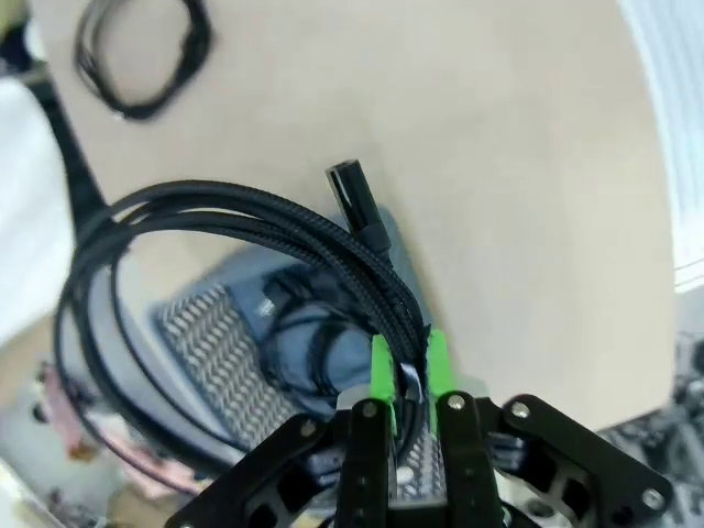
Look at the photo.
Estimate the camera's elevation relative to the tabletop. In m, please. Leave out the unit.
0.356

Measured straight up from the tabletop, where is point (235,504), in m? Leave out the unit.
0.314

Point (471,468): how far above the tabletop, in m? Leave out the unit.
0.299

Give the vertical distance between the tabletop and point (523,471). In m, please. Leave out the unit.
0.286

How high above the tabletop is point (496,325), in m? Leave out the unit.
0.000

